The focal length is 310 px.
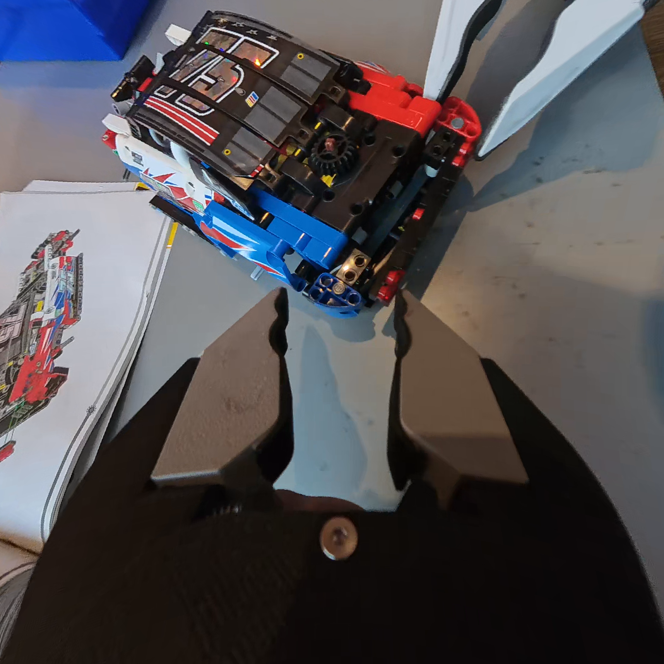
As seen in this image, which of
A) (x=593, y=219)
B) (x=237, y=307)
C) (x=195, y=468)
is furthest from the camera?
(x=237, y=307)

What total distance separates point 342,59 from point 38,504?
0.285 metres

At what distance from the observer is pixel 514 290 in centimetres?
15.8

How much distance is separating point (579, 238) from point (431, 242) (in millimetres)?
73

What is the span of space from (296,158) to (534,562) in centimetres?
15.7

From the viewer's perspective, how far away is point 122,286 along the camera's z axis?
23.4cm

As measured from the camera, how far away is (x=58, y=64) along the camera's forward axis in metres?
0.326

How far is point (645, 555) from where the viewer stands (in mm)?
125

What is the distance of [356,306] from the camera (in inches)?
5.66

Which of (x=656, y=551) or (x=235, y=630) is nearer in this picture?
(x=235, y=630)

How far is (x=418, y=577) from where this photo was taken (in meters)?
0.047

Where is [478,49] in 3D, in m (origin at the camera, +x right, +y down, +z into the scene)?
(0.094, -0.182, 0.190)

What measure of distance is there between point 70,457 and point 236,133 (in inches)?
7.93

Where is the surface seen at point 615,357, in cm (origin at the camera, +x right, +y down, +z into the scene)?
(13.1, 1.1, 14.0)

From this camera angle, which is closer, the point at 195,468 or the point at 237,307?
the point at 195,468

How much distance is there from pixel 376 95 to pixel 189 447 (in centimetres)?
16.7

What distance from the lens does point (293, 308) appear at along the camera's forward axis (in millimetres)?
193

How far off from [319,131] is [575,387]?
0.169 metres

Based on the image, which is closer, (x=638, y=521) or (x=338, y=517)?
(x=338, y=517)

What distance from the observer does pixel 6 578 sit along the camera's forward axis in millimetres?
167

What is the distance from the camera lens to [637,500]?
0.128 metres

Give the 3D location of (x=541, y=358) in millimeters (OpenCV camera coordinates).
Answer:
(102, 12, 149)

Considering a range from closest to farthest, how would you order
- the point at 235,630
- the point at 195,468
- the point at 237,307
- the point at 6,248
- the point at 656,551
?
the point at 235,630
the point at 195,468
the point at 656,551
the point at 237,307
the point at 6,248
